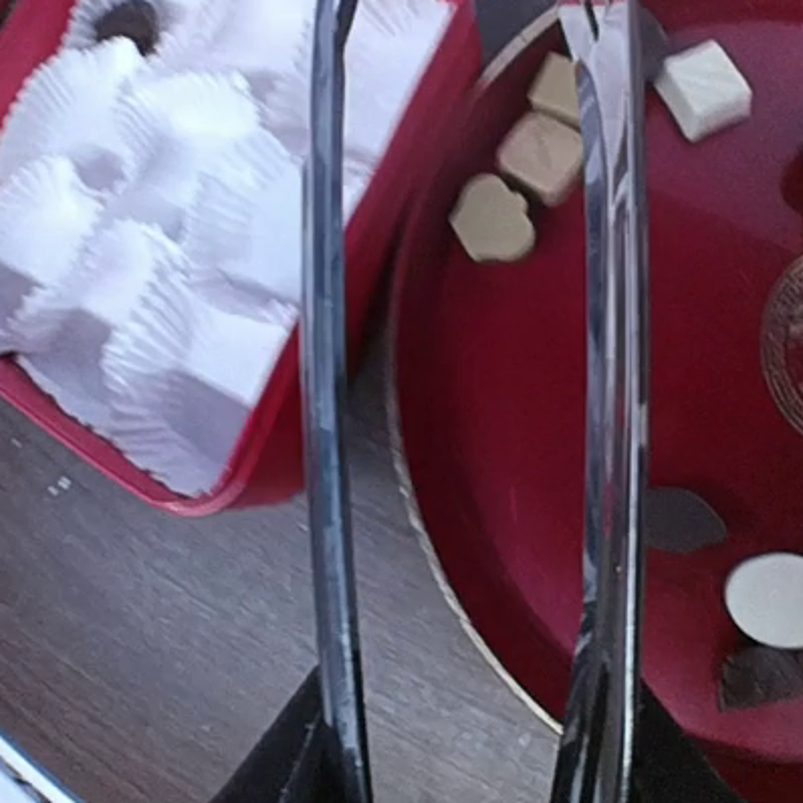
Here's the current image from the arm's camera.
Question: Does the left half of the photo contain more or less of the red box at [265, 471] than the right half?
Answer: more

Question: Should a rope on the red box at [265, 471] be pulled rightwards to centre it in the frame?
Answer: yes

